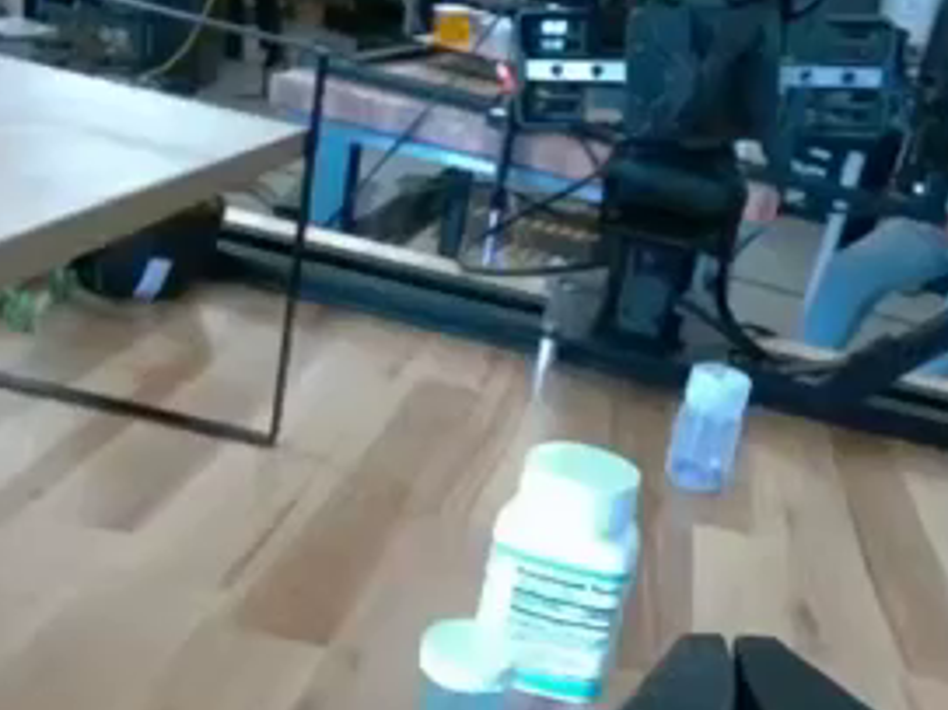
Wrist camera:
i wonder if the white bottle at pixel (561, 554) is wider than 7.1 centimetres Nope
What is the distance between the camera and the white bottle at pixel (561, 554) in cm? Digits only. 37.6
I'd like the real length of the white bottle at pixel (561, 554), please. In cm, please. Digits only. 8.8
